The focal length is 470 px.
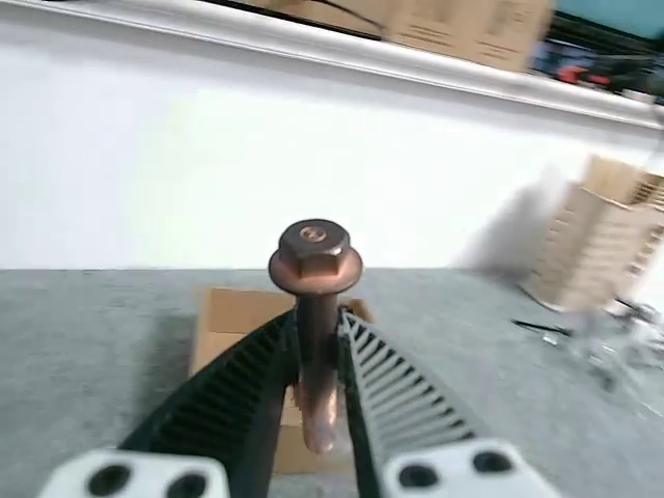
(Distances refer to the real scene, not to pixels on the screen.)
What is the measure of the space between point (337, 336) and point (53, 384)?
0.297 m

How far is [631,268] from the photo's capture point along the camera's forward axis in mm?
568

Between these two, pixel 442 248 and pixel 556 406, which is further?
pixel 442 248

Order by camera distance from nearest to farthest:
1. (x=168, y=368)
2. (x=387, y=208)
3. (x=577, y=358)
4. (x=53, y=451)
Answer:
(x=53, y=451) → (x=168, y=368) → (x=577, y=358) → (x=387, y=208)

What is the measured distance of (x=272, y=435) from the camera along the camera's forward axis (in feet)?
0.331

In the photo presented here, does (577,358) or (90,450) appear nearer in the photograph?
(90,450)

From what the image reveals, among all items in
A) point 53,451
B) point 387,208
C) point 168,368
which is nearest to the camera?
point 53,451

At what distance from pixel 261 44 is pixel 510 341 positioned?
1.253 feet

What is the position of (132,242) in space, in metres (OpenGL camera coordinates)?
(-0.212, 0.008, -0.502)

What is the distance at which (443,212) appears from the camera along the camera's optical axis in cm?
59.1

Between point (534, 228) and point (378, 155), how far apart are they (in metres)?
0.264

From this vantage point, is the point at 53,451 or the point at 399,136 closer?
the point at 53,451

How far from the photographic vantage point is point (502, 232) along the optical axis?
24.86 inches

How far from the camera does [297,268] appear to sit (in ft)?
0.360

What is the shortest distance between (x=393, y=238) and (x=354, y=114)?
0.166 m

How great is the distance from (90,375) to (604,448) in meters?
0.403

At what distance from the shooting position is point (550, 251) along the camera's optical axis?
580 mm

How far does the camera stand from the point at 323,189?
0.533 metres

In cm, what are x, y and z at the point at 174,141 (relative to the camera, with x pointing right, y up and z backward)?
(-15.5, 10.8, -46.7)

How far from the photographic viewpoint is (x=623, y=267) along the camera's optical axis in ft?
1.847

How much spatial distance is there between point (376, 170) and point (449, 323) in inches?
7.45

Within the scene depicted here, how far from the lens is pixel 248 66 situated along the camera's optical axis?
452mm

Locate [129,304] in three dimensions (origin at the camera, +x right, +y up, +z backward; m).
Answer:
(-0.185, -0.050, -0.430)
